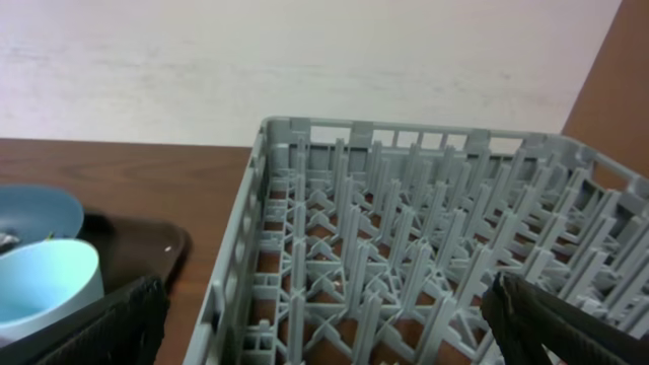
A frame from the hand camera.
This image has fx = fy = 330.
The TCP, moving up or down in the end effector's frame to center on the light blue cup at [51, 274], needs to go 4.0 inches down.
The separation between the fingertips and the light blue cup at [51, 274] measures 10.5 inches.
